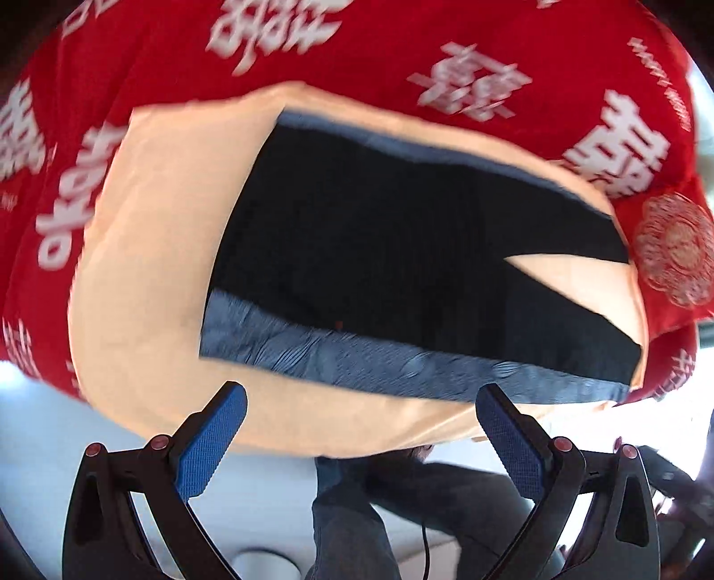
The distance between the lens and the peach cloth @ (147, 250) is 25.6 centimetres.
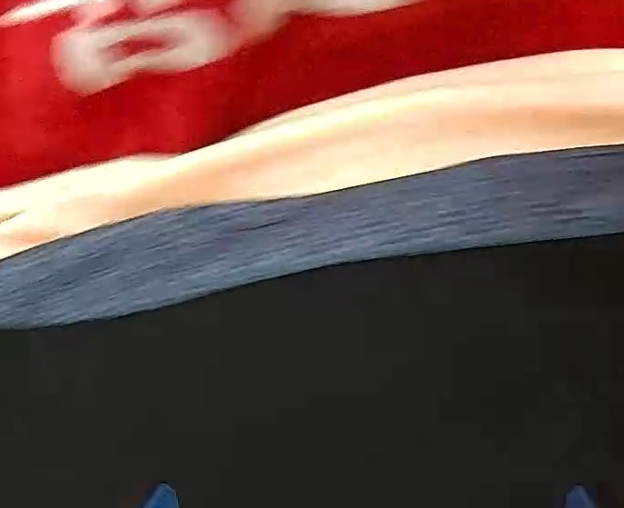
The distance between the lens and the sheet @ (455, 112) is 23.1 centimetres.
